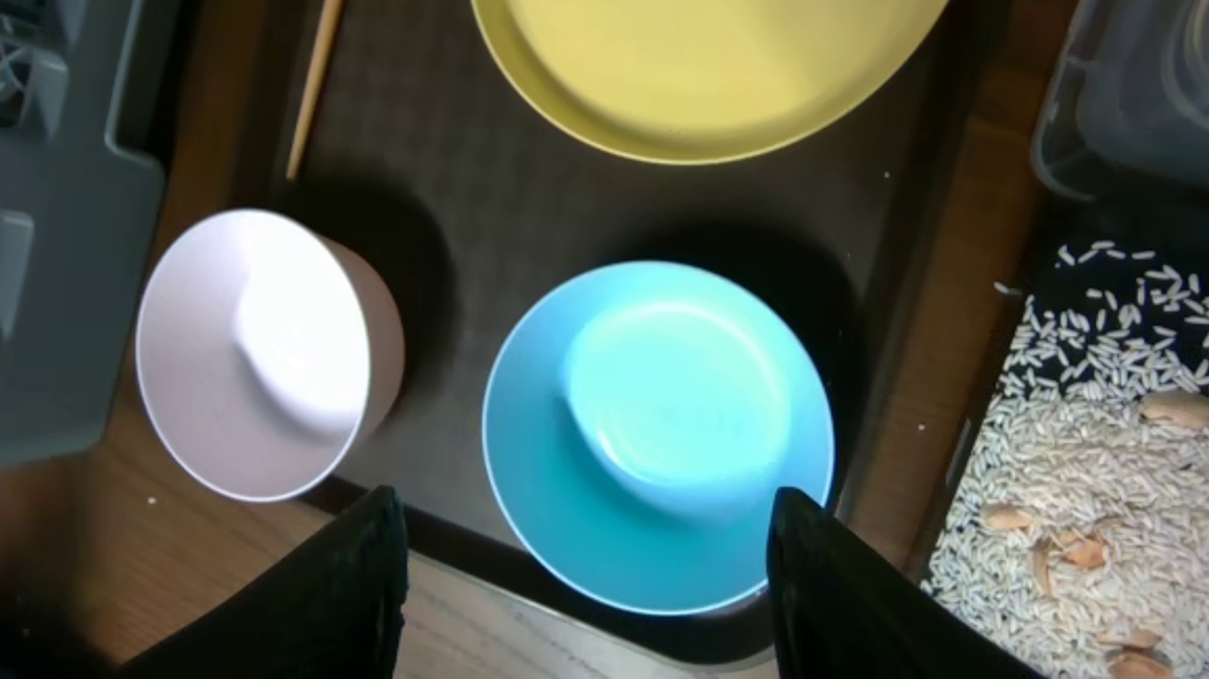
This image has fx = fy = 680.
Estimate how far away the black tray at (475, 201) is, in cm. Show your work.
True span ~ 30.5 cm
Edges: (251, 106), (906, 312)
Span in pixels = sqrt((906 - 251)**2 + (312 - 106)**2) = 687 px
Depth = focal length * true span / span in pixels = 680 * 30.5 / 687 = 30.2 cm
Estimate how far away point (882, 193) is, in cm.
24.8
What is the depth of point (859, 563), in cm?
7.3
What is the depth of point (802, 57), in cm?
25.2
